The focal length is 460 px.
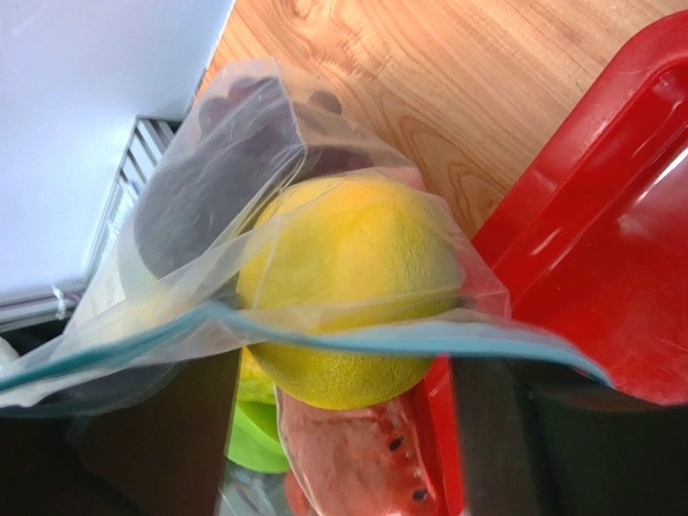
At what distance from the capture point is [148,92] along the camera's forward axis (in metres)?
0.45

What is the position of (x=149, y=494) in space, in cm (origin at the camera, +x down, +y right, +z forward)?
(4.1, -3.3, 7.8)

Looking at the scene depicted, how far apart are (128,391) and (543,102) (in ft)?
0.71

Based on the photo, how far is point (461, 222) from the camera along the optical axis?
0.847 ft

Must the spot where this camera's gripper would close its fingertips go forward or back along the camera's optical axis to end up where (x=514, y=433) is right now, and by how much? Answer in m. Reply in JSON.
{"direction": "back", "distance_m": 0.067}

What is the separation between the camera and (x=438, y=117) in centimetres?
25.7

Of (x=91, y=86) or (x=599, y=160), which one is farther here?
(x=91, y=86)

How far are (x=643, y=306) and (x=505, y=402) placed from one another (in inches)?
6.17

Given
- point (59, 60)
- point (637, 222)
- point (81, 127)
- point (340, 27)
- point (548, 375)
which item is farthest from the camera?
point (81, 127)

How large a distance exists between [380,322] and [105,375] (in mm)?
64

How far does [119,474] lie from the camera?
0.224 ft

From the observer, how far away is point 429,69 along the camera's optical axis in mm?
257

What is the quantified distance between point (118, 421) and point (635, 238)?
0.21 metres

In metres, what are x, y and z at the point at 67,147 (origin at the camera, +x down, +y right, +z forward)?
(-0.109, -0.274, 0.451)

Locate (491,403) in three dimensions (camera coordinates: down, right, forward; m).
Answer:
(0.030, 0.031, 0.096)

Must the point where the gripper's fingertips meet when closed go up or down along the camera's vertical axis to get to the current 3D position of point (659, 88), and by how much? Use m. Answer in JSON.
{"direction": "up", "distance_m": 0.066}

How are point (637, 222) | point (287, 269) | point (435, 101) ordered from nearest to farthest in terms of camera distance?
point (287, 269) → point (637, 222) → point (435, 101)

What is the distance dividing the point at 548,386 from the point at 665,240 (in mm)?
158

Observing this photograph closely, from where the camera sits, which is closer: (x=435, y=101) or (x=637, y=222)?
(x=637, y=222)

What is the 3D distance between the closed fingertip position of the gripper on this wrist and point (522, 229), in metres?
0.07

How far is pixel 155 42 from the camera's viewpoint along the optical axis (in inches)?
16.27

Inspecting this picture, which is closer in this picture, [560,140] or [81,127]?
[560,140]

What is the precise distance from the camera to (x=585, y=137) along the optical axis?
0.14 m

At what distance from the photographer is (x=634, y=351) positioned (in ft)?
0.69

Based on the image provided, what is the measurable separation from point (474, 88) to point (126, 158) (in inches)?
15.69

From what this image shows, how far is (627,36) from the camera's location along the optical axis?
0.640ft

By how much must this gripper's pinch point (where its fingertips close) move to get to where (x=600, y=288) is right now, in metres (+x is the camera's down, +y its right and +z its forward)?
(-0.002, 0.121, 0.065)
